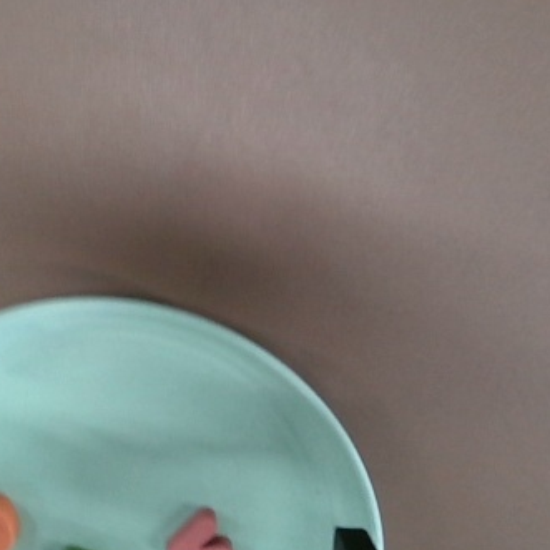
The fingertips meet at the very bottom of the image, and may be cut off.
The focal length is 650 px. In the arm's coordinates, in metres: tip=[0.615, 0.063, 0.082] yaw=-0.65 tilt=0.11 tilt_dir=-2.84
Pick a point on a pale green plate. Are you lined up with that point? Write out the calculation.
Pale green plate: at (105, 387)
Where the gripper would land: (174, 422)
Offset right in the picture: about -0.025 m
Offset up in the picture: about 0.013 m
Picture right, in the arm's axes = (cos(yaw), sin(yaw)) = (cos(-0.65), sin(-0.65)) = (0.796, -0.605)
Picture up, in the arm's axes = (-sin(yaw), cos(yaw)) = (0.605, 0.796)
Move = offset right * picture right + offset up * picture up = -0.025 * (0.796, -0.605) + 0.013 * (0.605, 0.796) = (-0.012, 0.025) m
New position = tip + move = (0.615, 0.063) + (-0.012, 0.025) = (0.603, 0.088) m
Distance to move = sqrt((-0.012)^2 + 0.025^2) = 0.028 m
Lined up (within 0.02 m)? 0.028 >= 0.02, so no
